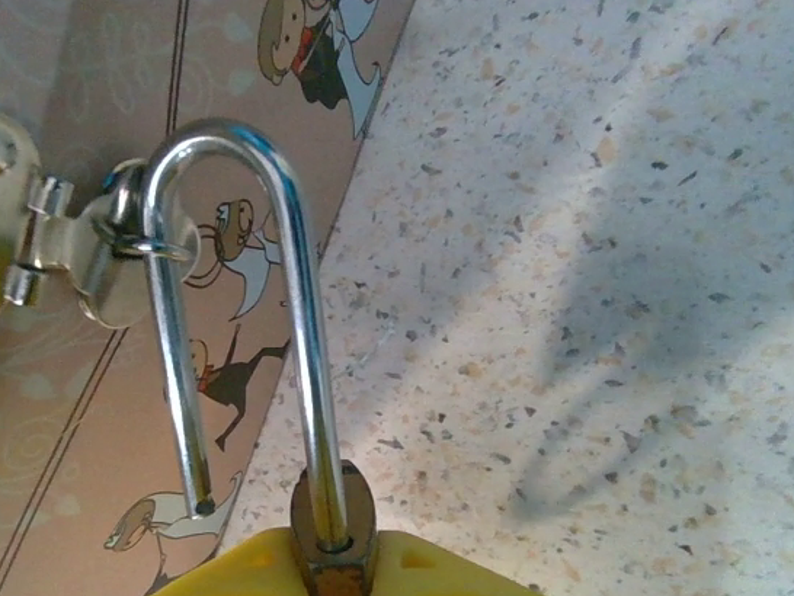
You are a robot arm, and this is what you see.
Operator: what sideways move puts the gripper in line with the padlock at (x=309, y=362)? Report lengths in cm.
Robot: left by 0.5
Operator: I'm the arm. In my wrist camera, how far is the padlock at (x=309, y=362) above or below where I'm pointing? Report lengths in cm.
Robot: up by 4.2
